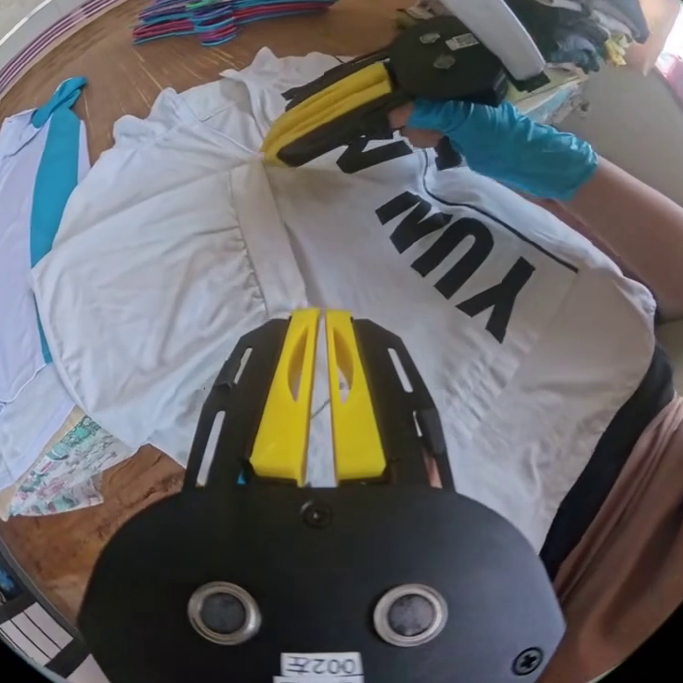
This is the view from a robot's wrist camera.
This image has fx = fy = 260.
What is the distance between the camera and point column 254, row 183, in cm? 20.1
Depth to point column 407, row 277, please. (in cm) 20.5
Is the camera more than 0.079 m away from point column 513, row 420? yep
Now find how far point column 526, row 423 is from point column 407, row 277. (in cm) 15.6
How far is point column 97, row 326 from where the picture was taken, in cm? 17.2
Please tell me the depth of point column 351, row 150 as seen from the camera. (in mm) 214
